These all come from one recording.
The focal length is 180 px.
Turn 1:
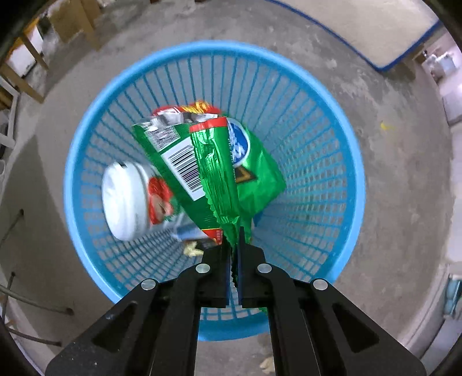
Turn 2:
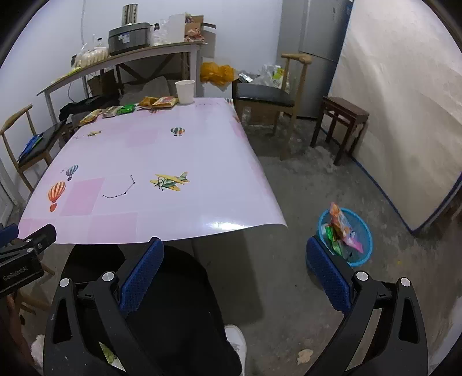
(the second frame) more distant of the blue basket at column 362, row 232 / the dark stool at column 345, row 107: The dark stool.
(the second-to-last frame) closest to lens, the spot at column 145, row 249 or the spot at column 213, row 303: The spot at column 213, row 303.
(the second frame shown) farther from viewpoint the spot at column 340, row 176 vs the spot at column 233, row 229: The spot at column 340, row 176.
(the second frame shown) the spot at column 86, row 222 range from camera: 21 cm.
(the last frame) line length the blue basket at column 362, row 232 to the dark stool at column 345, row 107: 87 cm.
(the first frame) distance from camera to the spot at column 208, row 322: 10 cm.
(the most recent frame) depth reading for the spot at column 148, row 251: 9 cm.
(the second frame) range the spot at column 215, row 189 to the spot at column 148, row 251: 19 cm.
